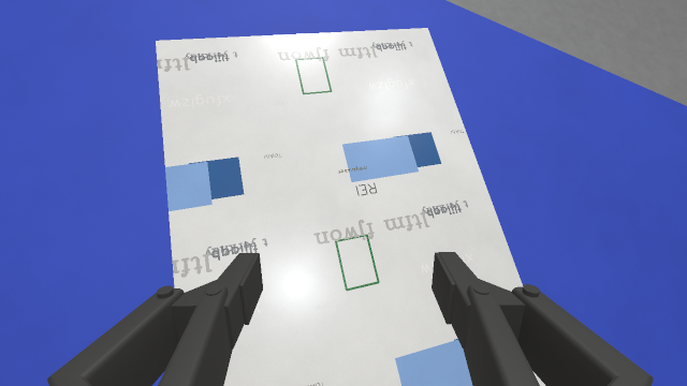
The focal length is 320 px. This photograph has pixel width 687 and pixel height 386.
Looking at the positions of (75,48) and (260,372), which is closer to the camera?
(260,372)

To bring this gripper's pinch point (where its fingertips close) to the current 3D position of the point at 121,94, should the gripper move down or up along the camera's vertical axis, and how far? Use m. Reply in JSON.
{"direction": "up", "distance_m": 0.095}

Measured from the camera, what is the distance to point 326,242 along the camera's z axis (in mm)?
200

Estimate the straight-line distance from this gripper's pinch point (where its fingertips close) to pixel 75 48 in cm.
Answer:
23.3

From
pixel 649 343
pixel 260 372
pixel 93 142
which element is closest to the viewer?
pixel 260 372

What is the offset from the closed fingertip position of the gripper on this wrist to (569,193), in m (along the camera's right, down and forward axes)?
(0.169, -0.031, 0.114)

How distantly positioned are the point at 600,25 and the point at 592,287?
7.333 feet

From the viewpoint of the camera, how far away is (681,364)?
216mm

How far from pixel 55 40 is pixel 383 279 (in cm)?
26.4

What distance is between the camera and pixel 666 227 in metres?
0.25

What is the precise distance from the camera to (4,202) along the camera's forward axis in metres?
0.18

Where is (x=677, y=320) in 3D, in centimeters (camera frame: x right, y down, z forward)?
(23.4, 8.9, 22.6)

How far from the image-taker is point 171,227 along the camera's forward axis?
187mm

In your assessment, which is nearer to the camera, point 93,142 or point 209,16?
point 93,142

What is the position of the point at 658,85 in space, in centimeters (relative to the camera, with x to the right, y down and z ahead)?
(166.8, -57.1, 171.1)

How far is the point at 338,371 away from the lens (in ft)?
0.59

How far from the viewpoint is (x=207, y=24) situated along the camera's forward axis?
23.6cm

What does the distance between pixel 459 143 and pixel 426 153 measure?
0.03 meters

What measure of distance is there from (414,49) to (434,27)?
33 millimetres

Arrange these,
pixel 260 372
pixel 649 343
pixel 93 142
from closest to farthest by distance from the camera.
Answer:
pixel 260 372, pixel 93 142, pixel 649 343

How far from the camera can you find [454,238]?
216 millimetres

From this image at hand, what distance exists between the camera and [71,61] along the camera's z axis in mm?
209

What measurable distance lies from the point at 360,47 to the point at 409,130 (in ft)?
0.26

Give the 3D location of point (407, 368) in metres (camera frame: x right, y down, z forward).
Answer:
(0.037, 0.101, 0.185)

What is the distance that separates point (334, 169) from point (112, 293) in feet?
0.47

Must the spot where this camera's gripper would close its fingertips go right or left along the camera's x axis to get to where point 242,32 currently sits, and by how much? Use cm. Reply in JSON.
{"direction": "left", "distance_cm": 7.6}
